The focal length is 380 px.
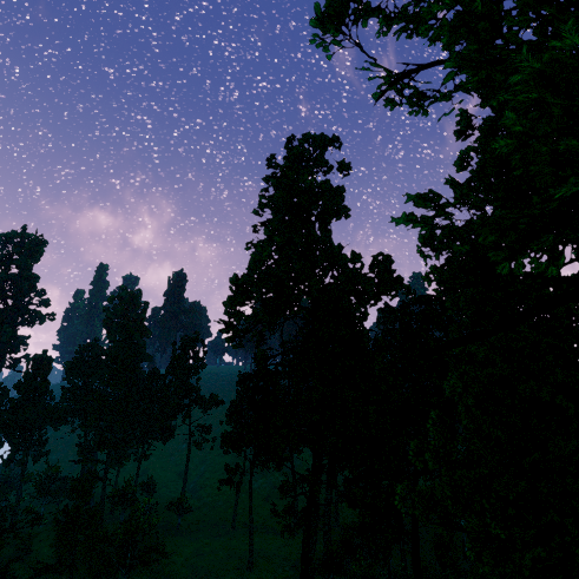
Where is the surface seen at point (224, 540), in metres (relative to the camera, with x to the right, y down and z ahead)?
(-9.01, 36.17, 56.39)

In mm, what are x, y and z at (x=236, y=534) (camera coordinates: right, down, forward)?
(-7663, 37052, 58992)

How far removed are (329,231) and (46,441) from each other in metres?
63.9

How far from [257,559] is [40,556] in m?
32.1

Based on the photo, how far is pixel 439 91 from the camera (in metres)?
10.6

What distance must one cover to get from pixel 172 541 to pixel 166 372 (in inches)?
1050

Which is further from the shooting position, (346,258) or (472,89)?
(346,258)

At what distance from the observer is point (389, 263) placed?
3819 centimetres

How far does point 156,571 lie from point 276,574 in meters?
15.1

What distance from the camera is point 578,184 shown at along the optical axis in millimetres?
3609

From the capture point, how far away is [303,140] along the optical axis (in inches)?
1898

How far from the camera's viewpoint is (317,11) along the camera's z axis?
1033cm

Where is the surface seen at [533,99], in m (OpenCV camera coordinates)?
(2.43, -1.90, 3.51)

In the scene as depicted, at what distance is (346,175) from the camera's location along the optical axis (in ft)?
154

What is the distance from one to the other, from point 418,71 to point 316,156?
41.1 metres

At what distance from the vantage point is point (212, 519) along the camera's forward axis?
6506 cm

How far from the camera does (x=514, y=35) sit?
7.18m

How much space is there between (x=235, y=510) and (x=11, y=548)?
108 ft

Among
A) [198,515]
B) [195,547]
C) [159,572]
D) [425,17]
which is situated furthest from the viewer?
[198,515]

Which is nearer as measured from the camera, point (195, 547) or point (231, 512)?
point (195, 547)

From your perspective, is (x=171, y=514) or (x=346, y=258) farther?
(x=171, y=514)

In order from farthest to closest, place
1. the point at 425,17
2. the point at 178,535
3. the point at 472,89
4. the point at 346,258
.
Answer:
the point at 178,535 > the point at 346,258 > the point at 472,89 > the point at 425,17

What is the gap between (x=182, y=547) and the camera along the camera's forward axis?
5443cm
